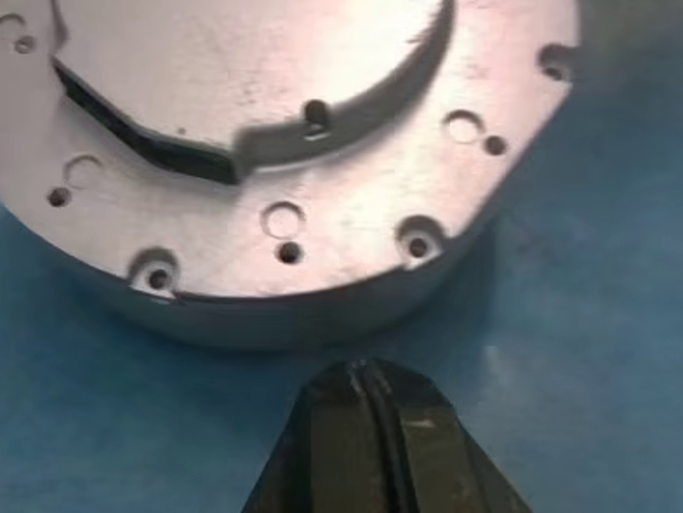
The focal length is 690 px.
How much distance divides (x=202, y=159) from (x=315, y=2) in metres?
0.03

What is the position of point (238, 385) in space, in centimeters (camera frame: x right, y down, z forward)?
(-1.6, 2.0, 10.5)

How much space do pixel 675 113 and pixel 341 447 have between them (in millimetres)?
126

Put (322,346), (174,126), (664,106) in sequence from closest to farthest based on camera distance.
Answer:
(174,126) < (322,346) < (664,106)

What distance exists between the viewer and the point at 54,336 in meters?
0.11

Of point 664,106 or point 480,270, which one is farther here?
point 664,106

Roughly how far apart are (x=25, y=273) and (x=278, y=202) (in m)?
0.06

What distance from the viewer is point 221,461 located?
0.10m

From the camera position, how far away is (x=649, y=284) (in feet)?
0.41

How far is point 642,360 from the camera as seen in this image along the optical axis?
112mm

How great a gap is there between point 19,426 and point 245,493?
1.43 inches

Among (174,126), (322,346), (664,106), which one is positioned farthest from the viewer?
(664,106)

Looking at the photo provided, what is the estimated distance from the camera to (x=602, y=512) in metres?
0.09

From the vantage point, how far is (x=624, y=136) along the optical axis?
154 millimetres

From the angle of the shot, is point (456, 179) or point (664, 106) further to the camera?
point (664, 106)

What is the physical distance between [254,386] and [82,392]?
0.03 meters

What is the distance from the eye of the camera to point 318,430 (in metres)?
0.08

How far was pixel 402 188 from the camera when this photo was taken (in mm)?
95

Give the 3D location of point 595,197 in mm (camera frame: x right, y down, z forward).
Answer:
(49, -11, 139)

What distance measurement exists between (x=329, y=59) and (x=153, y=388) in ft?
0.18

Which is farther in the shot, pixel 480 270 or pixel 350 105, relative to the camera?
pixel 480 270

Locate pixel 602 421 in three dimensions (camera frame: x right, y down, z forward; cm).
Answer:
(3.9, 2.5, 10.4)

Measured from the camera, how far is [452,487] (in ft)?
0.21
